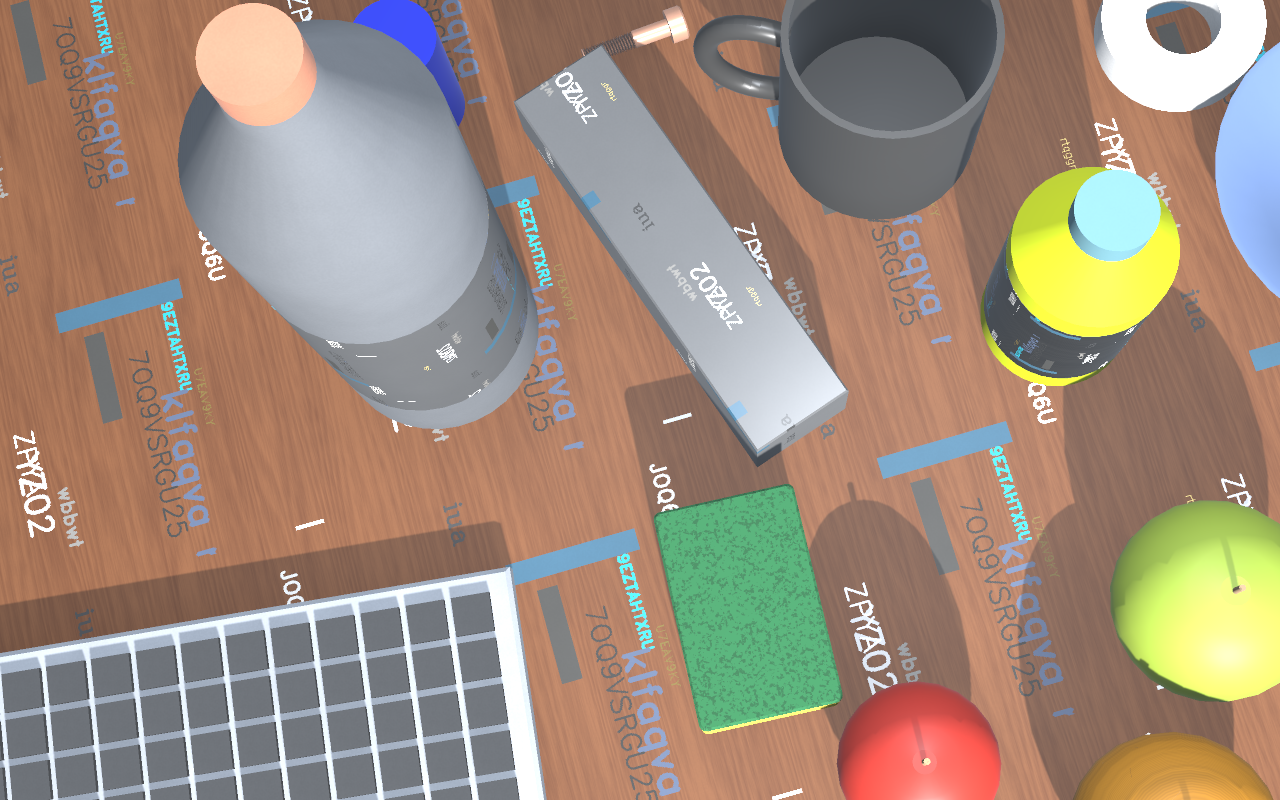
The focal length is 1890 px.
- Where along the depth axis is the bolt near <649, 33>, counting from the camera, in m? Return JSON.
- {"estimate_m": 0.832}
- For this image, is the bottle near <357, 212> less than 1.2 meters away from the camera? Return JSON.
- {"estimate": true}
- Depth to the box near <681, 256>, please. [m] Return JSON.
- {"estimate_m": 0.783}
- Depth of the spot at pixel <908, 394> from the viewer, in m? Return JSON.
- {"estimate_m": 0.803}
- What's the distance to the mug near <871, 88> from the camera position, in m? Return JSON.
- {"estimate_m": 0.828}
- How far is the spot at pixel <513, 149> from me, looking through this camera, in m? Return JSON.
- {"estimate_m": 0.837}
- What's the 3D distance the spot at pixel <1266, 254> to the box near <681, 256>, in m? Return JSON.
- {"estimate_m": 0.244}
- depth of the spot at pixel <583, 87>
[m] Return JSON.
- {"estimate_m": 0.801}
